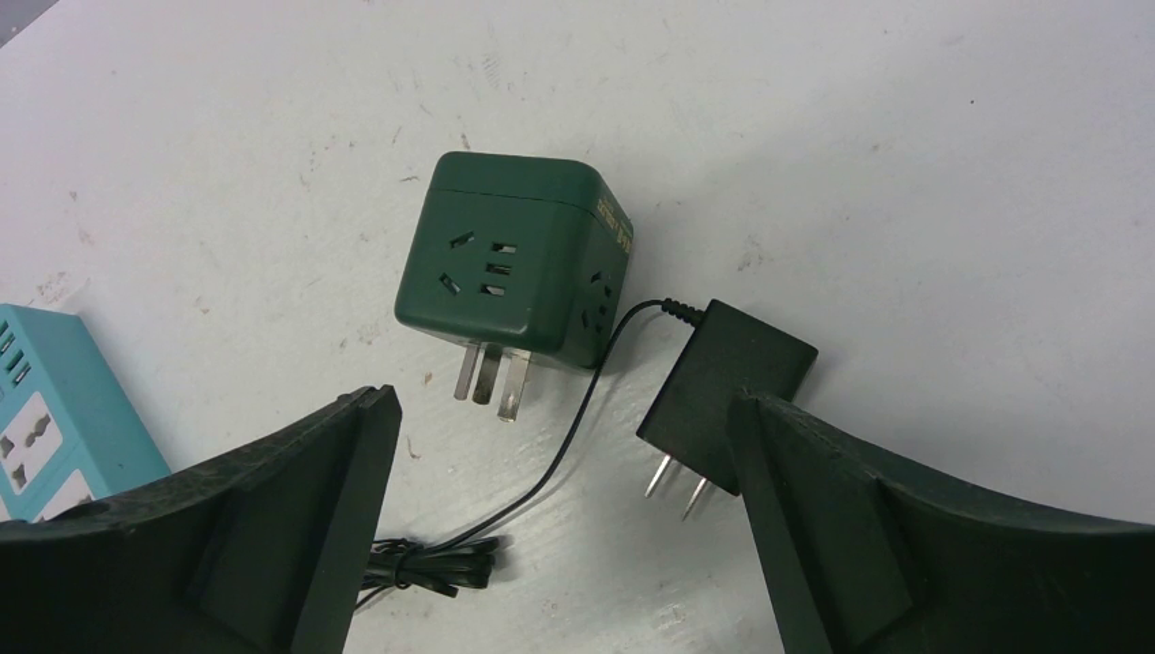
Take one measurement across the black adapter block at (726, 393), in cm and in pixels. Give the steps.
Real size: about 4.7 cm
Opposite edges: (686, 465), (766, 324)
Size in the image = sqrt((766 - 686)^2 + (465 - 324)^2) = 162 px
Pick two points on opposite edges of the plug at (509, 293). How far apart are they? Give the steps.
Real size: about 8.1 cm
Opposite edges: (478, 401), (548, 159)
Size in the image = sqrt((548 - 478)^2 + (401 - 159)^2) = 252 px
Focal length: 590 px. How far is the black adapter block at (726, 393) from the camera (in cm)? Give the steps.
Distance = focal length * real size / size in the image = 590 * 4.7 / 162 = 17.1 cm
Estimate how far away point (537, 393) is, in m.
0.22
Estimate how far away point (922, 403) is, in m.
0.18
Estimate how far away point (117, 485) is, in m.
0.24
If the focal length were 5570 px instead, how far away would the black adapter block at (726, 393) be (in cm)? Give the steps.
Distance = focal length * real size / size in the image = 5570 * 4.7 / 162 = 161.6 cm
